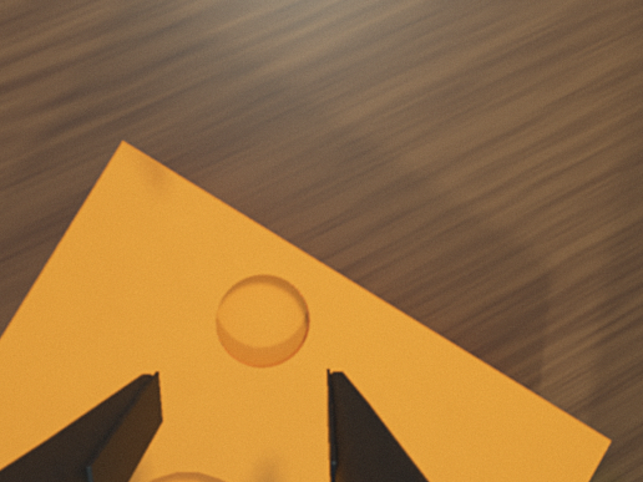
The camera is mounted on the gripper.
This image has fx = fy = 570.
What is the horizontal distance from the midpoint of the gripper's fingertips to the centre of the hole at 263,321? 0.014m.
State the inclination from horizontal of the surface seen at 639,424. 0 deg.
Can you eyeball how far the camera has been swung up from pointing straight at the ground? 11 deg.
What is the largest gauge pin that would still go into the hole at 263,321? 0.028m.
